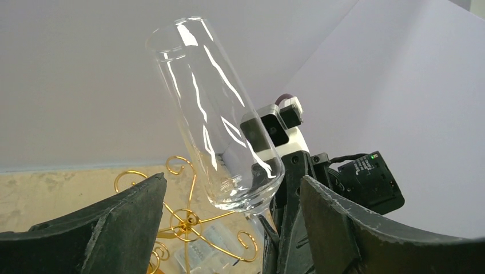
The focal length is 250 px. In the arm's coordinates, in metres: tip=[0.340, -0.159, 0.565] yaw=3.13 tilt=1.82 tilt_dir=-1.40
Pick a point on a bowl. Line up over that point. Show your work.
Bowl: at (221, 137)
Spot straight below the gripper: (228, 184)
Offset right in the picture ~ -0.018 m
Offset up in the picture ~ 0.015 m
Picture right, in the arm's axes = (cos(yaw), sin(yaw)) = (cos(3.13), sin(3.13)) = (-1.000, 0.012)
Picture up, in the arm's axes = (-sin(yaw), cos(yaw)) = (-0.012, -1.000)
Move = offset right * picture right + offset up * picture up = -0.018 * (-1.000, 0.012) + 0.015 * (-0.012, -1.000) = (0.018, -0.015) m
New position = tip + move = (0.340, -0.159) + (0.018, -0.015) = (0.358, -0.174) m
Distance to move = sqrt(0.018**2 + (-0.015)**2) = 0.023 m
Lined up before the move (within 0.02 m)? 0.023 >= 0.02, so no
